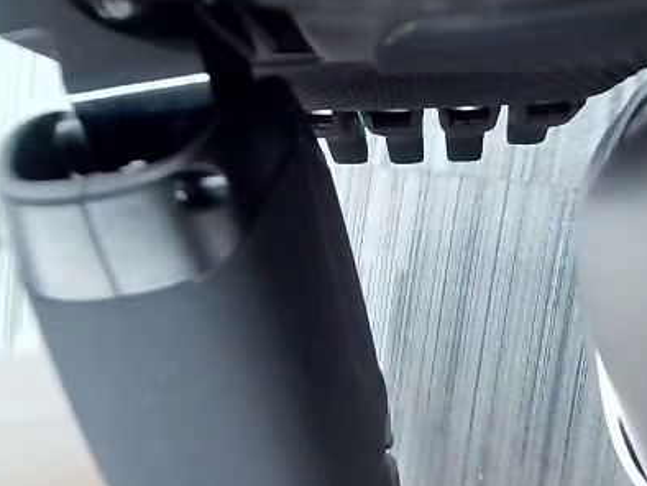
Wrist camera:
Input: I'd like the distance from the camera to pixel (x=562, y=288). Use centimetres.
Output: About 54.5 cm.
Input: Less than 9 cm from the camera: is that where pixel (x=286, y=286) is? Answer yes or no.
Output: Yes.
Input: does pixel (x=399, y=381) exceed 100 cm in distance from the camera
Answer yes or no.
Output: No.
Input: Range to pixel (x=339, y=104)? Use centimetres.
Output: About 8.0 cm.
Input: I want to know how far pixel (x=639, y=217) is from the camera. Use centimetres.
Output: About 11.1 cm.
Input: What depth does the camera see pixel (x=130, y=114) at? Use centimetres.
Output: About 5.3 cm.
